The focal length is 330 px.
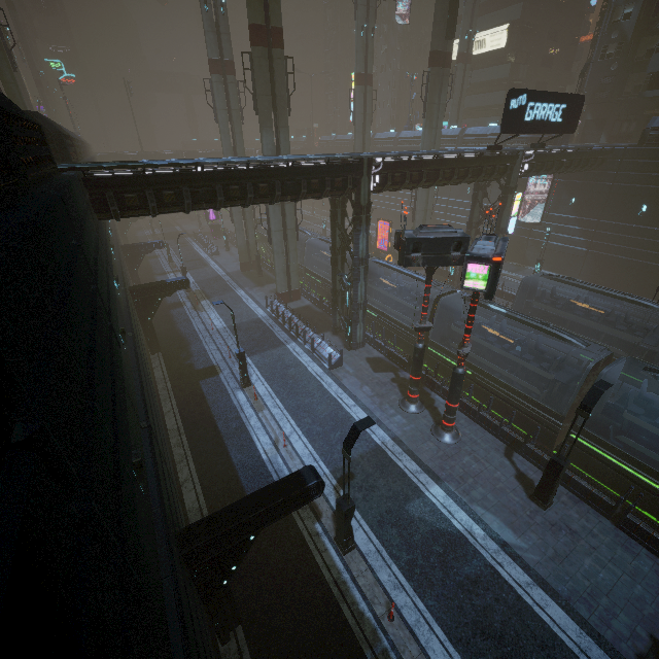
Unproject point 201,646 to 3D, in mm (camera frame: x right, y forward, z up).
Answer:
(-2407, 6188, -5946)

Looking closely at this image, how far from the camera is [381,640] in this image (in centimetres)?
959

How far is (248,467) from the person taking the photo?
14820 mm

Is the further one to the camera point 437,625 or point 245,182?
point 245,182

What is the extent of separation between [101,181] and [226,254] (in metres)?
33.1

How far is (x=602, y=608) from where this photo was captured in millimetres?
10164

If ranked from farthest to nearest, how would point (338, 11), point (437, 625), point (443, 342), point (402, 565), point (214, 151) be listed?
point (338, 11)
point (214, 151)
point (443, 342)
point (402, 565)
point (437, 625)

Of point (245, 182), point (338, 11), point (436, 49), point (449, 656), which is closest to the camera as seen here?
point (449, 656)

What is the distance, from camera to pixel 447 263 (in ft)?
45.3

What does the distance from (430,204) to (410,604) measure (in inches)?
1291

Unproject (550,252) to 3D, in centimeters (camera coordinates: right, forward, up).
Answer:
(2390, 3566, 830)

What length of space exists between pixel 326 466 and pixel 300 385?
5981 millimetres

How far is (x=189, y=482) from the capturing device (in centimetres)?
1423

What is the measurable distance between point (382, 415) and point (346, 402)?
7.09 ft

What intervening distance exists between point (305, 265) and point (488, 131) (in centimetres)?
2728

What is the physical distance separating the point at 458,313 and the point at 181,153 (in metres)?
60.6

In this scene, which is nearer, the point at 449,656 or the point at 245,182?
the point at 449,656

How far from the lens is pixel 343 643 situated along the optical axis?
9.56 m

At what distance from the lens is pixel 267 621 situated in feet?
32.9

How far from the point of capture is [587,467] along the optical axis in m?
14.3

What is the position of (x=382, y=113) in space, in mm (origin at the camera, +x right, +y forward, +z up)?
(11165, 69375, 45419)

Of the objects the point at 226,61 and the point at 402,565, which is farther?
the point at 226,61

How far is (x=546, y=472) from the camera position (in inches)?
486
